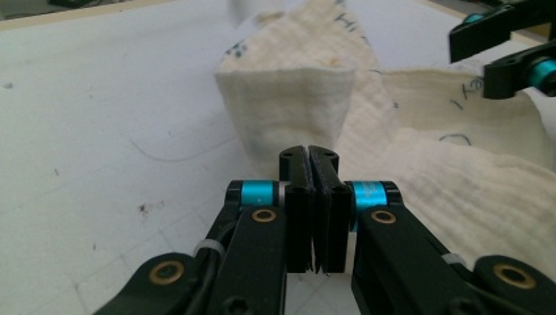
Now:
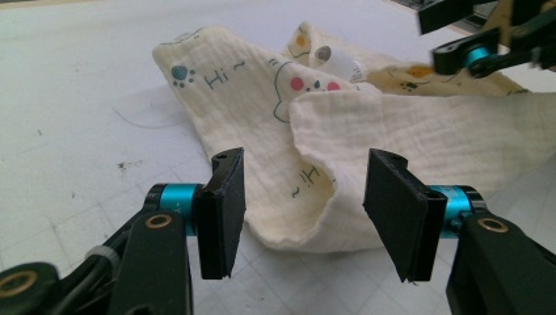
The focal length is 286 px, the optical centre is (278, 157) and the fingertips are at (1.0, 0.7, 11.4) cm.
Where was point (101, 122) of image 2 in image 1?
[119, 157]
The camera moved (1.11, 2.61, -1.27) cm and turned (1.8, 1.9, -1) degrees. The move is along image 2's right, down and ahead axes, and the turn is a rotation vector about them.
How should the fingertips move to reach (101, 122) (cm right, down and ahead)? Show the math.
Same point in image 1: (119, 157)
Lens distortion: small
Without the rotation = (119, 157) rotated by (-1.8, -1.9, 1) degrees = (106, 163)
Shift in y = 163 - 122 = 41 px
Pixels from centre = 163 - 157 = 6 px
Depth = (focal length * move down - pixels from centre * move ahead) / shift = (286 * 2.61 - 6 * (-1.27)) / 41 = (746.46 - (-7.62)) / 41 = 754.08 / 41 = 18.4 cm
Right of the camera = (x - centre x) * depth / focal length = (101 - 278) * 18.4 / 286 = -11.4 cm
Down from the camera = (y - centre y) * depth / focal length = (122 - 157) * 18.4 / 286 = -2.3 cm
From the fingertips = (right, down, depth) - fingertips = (-11.4, -2.3, 18.4) - (1.0, 0.7, 11.4) = (-12.4, -3.0, 7.0) cm
Between the fingers? no
